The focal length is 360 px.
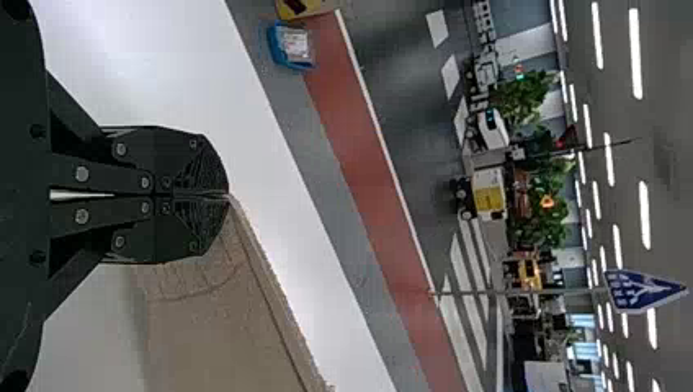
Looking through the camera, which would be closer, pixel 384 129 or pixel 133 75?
pixel 133 75

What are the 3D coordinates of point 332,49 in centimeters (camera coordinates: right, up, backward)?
(-10.6, 108.4, -264.3)

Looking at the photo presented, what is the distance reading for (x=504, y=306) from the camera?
7.655 meters

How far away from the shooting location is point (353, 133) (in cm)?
272.9

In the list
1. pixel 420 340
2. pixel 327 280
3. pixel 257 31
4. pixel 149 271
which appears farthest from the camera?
pixel 420 340

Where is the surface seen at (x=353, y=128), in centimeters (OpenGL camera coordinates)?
(5.5, 51.3, -274.3)

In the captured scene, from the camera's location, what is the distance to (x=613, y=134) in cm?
693.7

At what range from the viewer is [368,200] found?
2769 millimetres

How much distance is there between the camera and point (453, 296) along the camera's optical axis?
4.457 metres

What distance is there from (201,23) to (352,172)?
2.158 meters

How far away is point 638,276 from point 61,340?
3.701 m

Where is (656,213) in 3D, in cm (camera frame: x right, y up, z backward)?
(467.3, -28.2, -528.9)

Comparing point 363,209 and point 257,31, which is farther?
point 363,209

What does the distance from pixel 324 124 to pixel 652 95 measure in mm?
4899

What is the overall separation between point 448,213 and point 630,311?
2514 mm

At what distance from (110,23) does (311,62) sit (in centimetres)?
183.4

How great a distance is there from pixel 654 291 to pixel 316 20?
326.4 cm

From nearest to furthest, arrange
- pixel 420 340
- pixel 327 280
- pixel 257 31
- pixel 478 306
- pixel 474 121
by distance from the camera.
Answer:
pixel 327 280, pixel 257 31, pixel 420 340, pixel 478 306, pixel 474 121

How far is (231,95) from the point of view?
1.588 ft

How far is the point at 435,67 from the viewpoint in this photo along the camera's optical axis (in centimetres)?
587.1

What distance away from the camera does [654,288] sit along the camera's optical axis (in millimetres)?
2713

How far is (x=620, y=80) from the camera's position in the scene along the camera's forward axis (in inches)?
235.02

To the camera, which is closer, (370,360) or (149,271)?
(149,271)
